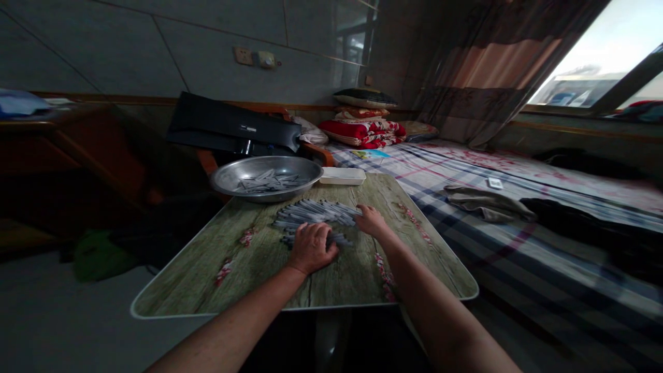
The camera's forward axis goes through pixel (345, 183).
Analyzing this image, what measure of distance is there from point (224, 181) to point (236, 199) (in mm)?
102

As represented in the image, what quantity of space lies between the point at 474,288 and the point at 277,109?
1.526 metres

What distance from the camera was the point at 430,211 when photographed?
2.221 ft

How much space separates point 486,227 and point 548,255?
16.7cm

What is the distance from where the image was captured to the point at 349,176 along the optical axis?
2.663ft

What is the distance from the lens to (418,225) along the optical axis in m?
0.520

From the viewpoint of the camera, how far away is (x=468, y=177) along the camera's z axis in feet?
3.210

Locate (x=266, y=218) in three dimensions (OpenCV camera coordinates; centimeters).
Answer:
(-24.3, 14.1, 49.5)

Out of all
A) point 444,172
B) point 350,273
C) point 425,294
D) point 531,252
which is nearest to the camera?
point 425,294

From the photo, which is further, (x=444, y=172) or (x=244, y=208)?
(x=444, y=172)

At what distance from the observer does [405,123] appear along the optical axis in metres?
1.820

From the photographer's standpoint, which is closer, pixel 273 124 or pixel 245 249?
pixel 245 249

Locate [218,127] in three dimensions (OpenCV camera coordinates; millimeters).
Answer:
(-685, -408, 869)

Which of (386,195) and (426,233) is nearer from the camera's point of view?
(426,233)

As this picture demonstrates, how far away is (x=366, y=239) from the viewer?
447 mm

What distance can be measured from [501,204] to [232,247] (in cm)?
94.0

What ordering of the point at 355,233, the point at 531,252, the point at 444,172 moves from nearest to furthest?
the point at 355,233
the point at 531,252
the point at 444,172

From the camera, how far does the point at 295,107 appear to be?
1236mm

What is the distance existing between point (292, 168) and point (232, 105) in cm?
73.3

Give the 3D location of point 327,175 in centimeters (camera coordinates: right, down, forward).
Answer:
(-8.7, -5.7, 80.5)

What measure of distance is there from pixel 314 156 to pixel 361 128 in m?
0.463

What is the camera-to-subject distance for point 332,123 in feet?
4.603

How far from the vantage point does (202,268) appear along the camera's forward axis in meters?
0.342
